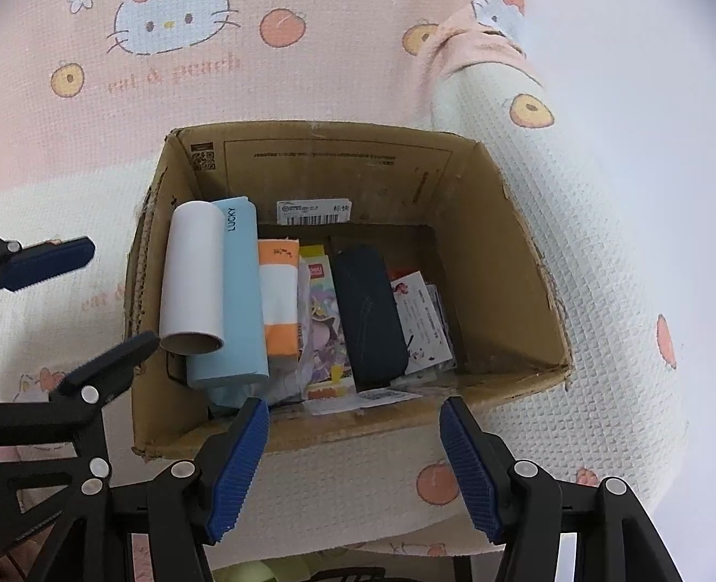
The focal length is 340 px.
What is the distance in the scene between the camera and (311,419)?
19.6 cm

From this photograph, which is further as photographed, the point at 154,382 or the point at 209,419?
the point at 209,419

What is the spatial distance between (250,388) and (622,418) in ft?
1.005

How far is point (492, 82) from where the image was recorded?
0.317 metres

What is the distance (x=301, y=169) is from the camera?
0.931ft

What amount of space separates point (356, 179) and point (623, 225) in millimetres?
255

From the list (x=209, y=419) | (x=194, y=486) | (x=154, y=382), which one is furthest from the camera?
(x=209, y=419)

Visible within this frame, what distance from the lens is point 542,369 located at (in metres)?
0.233

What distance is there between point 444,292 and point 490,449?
299 mm

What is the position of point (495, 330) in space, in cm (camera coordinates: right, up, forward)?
(12.9, -3.6, 29.5)

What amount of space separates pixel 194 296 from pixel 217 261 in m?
0.035

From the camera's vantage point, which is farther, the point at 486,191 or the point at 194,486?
the point at 486,191

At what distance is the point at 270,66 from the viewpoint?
38.9 cm

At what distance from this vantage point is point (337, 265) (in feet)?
1.205

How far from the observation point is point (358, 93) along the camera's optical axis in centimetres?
44.8

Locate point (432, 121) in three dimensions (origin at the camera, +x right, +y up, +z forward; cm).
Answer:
(10.2, 23.1, 40.6)

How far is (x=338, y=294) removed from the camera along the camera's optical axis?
35.6cm

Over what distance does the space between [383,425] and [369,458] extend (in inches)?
7.99

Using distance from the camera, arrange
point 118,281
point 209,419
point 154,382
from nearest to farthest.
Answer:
point 154,382
point 209,419
point 118,281

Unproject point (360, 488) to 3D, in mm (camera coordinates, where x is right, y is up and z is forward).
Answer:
(4, -214, 318)

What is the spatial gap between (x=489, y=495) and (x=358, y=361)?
26.7 cm

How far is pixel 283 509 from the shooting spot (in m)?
0.294

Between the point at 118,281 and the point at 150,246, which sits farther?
the point at 118,281
